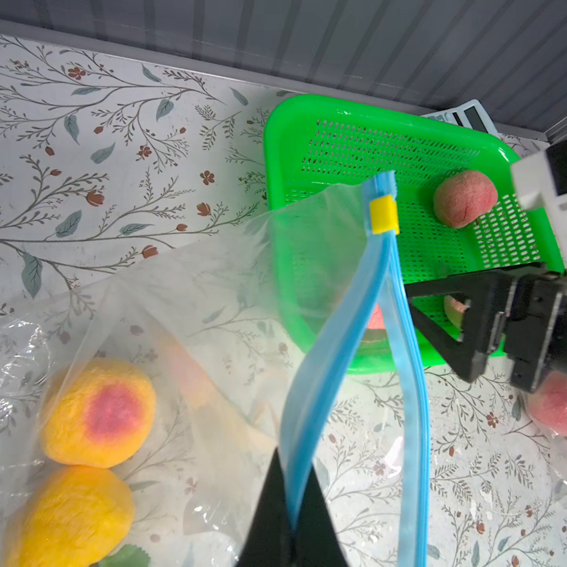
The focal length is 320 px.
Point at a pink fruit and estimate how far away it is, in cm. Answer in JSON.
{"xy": [466, 193], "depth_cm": 41.6}
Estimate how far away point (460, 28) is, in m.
0.45
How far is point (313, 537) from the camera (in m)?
0.06
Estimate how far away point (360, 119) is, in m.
0.34
